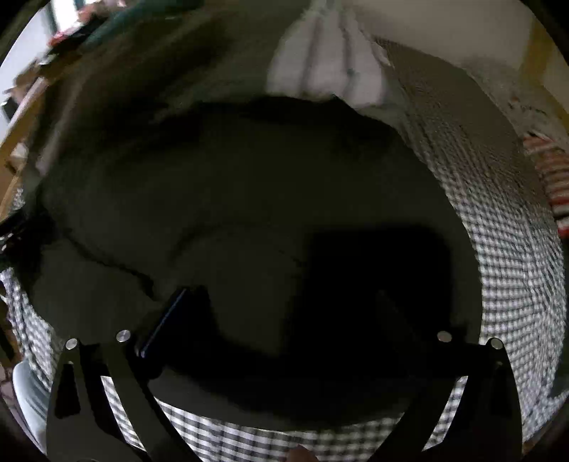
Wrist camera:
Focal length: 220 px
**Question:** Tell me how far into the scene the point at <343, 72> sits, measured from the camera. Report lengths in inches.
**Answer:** 12.1 in from the camera.

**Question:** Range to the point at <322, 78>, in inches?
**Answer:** Roughly 12.1 in from the viewpoint.

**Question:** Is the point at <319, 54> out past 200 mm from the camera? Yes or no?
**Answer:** Yes.

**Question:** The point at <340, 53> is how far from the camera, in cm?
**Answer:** Estimated at 30.5 cm.

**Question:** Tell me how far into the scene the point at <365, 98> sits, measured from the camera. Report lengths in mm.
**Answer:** About 307 mm from the camera.

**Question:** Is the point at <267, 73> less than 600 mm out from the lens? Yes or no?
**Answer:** Yes.

